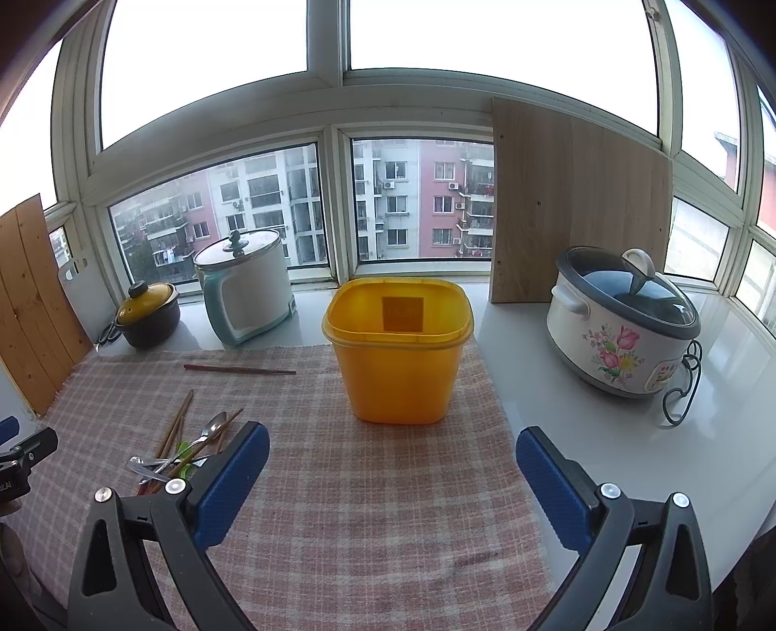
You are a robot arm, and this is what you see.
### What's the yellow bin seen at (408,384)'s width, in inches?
The estimated width of the yellow bin seen at (408,384) is 4.6 inches.

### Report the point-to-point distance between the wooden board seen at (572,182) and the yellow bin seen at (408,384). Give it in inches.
distance from the wooden board seen at (572,182) to the yellow bin seen at (408,384) is roughly 20.5 inches

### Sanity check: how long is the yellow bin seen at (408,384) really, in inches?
The longest measurement of the yellow bin seen at (408,384) is around 6.7 inches.

